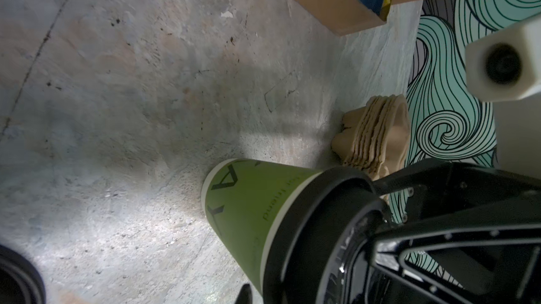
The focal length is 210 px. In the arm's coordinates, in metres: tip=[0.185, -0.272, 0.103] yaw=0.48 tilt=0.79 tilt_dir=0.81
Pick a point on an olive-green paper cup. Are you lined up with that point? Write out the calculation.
Olive-green paper cup: at (250, 190)
Spot straight below the gripper: (258, 295)
Error right in the picture ≈ 0.025 m, ignoring height (the point only appears left of the landing spot because of the viewpoint)
Error up in the picture ≈ 0.032 m
Picture right, in the arm's axes = (cos(yaw), sin(yaw)) = (cos(0.48), sin(0.48)) = (0.887, 0.462)
Picture up, in the arm's axes = (-sin(yaw), cos(yaw)) = (-0.462, 0.887)
Move = error right · picture right + error up · picture up = 0.025 · (0.887, 0.462) + 0.032 · (-0.462, 0.887) = (0.007, 0.040) m
Target = tip + move = (0.185, -0.272) + (0.007, 0.040) = (0.192, -0.232) m
Distance to move = √(0.007² + 0.040²) = 0.041 m
Lined up (within 0.02 m)? 0.041 ≥ 0.02, so no
